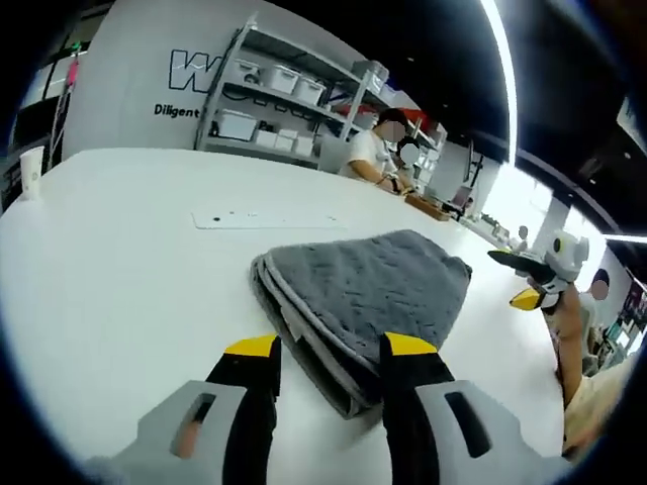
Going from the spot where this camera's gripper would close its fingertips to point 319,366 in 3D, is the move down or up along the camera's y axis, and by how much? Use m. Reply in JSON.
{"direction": "down", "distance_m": 0.030}

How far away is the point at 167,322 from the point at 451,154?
6.302m

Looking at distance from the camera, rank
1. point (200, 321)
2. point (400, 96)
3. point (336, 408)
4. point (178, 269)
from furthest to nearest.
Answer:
1. point (400, 96)
2. point (178, 269)
3. point (200, 321)
4. point (336, 408)

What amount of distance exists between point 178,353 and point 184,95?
8.146 feet

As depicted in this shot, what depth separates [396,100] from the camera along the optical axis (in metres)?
3.403

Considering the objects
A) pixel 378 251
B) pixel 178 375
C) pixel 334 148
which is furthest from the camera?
pixel 334 148

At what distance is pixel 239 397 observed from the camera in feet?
0.198

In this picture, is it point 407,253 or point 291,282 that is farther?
point 407,253

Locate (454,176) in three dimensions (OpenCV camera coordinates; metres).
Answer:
(3.351, -1.742, 4.754)

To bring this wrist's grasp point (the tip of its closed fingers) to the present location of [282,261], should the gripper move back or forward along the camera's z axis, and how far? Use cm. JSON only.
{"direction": "forward", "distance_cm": 5.5}

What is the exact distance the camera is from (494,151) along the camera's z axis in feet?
12.596

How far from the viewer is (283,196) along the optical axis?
17.85 inches

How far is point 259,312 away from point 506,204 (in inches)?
236.16

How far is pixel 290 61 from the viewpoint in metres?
1.813

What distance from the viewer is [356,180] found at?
1.293 meters

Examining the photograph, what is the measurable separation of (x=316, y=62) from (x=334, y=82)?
68.8 centimetres

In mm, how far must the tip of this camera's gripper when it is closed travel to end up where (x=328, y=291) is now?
45

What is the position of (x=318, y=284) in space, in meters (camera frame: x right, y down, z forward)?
(-0.007, 0.034, 0.171)

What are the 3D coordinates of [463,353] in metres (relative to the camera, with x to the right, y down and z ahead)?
(0.154, 0.125, 0.182)

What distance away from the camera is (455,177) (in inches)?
186.23

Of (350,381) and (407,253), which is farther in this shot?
(407,253)

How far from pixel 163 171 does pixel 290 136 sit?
2116 millimetres

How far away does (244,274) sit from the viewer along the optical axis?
19.1 centimetres

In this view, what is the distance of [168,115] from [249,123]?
0.928 metres

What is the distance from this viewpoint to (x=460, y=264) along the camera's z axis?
12.79 inches

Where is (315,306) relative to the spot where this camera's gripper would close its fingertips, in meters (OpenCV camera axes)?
(-0.006, -0.005, 0.021)
